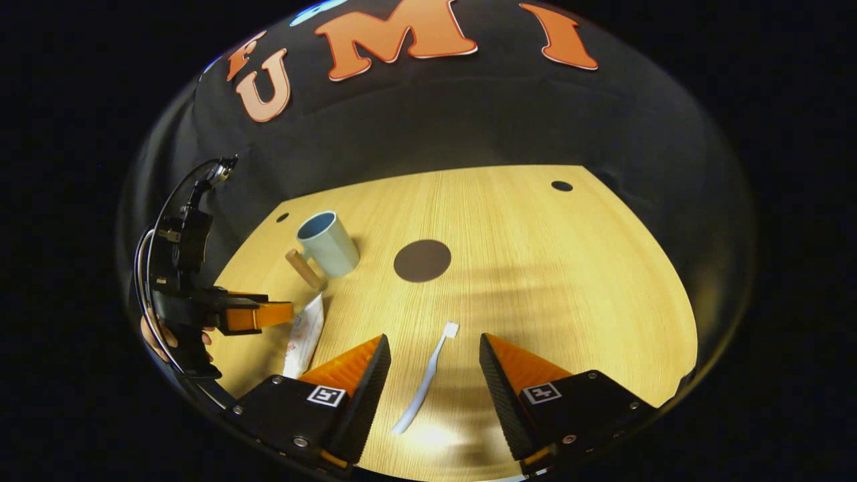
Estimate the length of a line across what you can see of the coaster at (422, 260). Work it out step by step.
True size ≈ 8.1 cm
Opposite edges: (394, 261), (450, 261)
Size in the image = 450 - 394 = 56 px
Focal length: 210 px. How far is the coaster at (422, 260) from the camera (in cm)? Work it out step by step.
Distance from the camera = focal length · true size / size in the image = 210 · 8.1 / 56 = 30.4 cm
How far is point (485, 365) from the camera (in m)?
0.11
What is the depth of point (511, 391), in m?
0.07
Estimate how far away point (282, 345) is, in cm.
22.1
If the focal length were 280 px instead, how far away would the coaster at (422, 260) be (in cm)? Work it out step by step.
Distance from the camera = focal length · true size / size in the image = 280 · 8.1 / 56 = 40.5 cm
